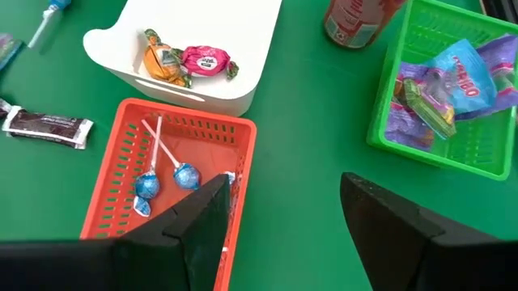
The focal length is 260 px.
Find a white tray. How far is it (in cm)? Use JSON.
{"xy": [227, 24], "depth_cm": 28.7}
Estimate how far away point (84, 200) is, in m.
0.251
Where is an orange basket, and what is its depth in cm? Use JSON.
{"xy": [209, 140], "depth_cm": 25.9}
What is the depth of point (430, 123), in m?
0.235
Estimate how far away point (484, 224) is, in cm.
26.7
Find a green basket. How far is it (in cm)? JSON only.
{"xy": [439, 23], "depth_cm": 26.0}
